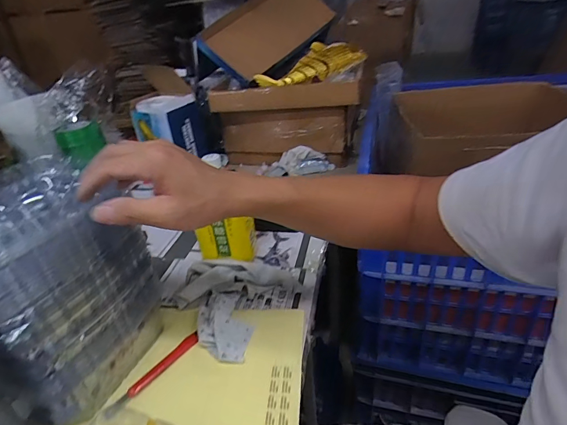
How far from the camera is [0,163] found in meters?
0.79

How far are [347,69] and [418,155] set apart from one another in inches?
14.43

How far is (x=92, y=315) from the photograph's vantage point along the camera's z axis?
1.287 ft

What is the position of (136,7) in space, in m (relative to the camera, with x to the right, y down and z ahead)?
(-0.424, -0.588, 1.009)

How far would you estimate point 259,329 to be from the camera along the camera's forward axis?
0.53m

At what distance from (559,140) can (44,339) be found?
0.46 m

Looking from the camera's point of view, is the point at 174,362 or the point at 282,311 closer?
the point at 174,362

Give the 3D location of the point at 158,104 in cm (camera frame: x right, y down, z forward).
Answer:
(-32.3, -27.9, 90.9)

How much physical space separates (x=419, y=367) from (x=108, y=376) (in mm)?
664

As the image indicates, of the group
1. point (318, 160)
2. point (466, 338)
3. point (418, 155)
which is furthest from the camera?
point (318, 160)

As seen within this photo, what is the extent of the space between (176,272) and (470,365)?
645 mm

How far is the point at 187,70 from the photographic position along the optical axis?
1156 mm

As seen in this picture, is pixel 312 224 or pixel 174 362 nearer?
pixel 312 224

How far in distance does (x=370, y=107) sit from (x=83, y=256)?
97.4 cm

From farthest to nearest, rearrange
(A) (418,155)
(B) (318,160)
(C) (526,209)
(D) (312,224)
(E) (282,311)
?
(B) (318,160) > (A) (418,155) > (E) (282,311) > (D) (312,224) > (C) (526,209)

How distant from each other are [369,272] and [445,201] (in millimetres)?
386

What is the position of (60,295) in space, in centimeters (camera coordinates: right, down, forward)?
(-22.9, 8.5, 35.2)

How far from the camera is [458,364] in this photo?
813 millimetres

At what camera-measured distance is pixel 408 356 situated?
83.8 cm

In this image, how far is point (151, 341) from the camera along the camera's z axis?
1.646 feet

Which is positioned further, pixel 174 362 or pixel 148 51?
pixel 148 51

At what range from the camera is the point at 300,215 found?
1.282ft

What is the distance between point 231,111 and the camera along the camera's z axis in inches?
36.80
